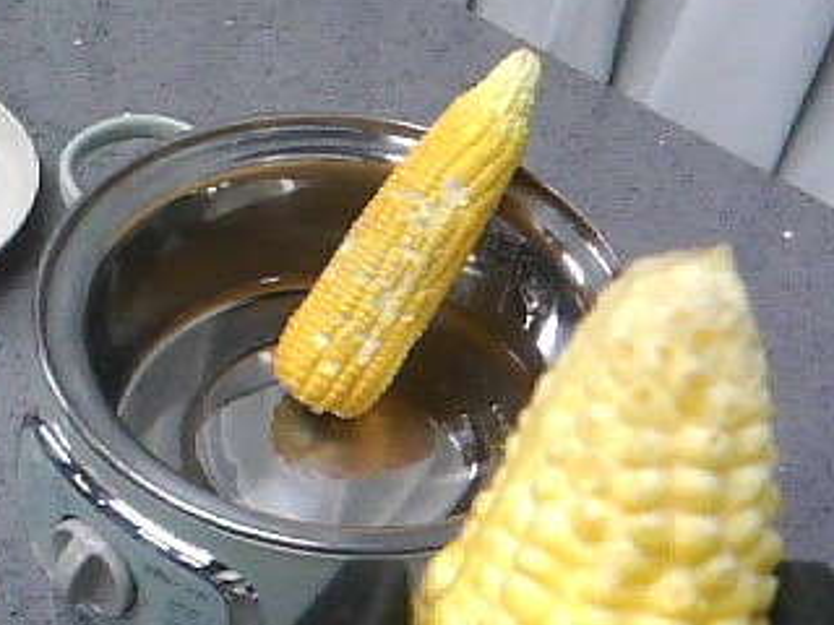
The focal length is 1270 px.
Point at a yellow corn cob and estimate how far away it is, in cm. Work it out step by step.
Location: (368, 308)
Opposite edges: (304, 405), (533, 56)
Size in pixels = √((533 − 304)² + (405 − 56)²) = 417 px
Actual size ≈ 17.9 cm
Depth = focal length × actual size / size in pixels = 1270 × 17.9 / 417 = 54.5 cm
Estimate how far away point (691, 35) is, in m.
0.836
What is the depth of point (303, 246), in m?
0.596
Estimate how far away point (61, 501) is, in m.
0.454
